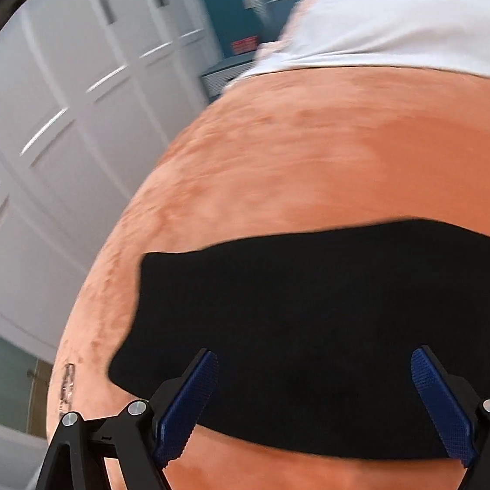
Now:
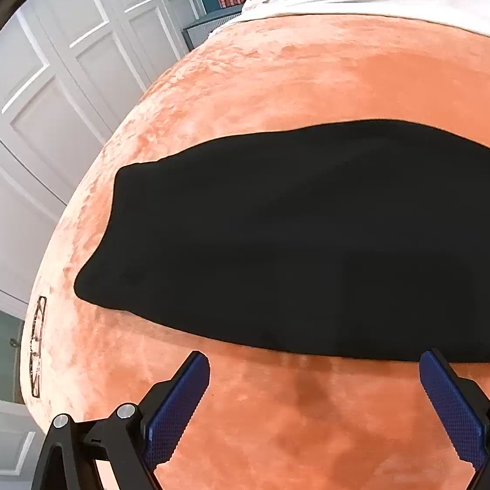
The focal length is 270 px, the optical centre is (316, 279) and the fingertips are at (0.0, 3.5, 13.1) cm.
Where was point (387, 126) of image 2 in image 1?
[404, 226]
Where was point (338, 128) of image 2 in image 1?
[356, 232]
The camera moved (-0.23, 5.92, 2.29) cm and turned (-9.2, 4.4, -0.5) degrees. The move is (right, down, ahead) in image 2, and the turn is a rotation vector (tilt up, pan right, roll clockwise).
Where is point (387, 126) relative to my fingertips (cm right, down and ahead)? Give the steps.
In image 1: (404, 226)
Lens distortion: too large to triangulate
Estimated depth ≈ 21.6 cm
Right of the camera ≈ 6.6 cm
Down from the camera ≈ -14.3 cm
Offset = (right, down, depth) − fingertips = (6.6, -14.3, 21.6) − (0.0, 3.5, 13.1) = (6.6, -17.8, 8.5) cm
Would closing now pinch that exact spot? no
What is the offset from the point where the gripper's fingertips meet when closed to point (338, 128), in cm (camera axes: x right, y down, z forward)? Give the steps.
In image 1: (356, 232)
Lens distortion: too large to triangulate
Estimated depth ≈ 22.2 cm
Right of the camera ≈ 2.0 cm
Down from the camera ≈ -14.0 cm
Offset = (right, down, depth) − fingertips = (2.0, -14.0, 22.2) − (0.0, 3.5, 13.1) = (2.0, -17.5, 9.1) cm
Would closing now pinch that exact spot? no
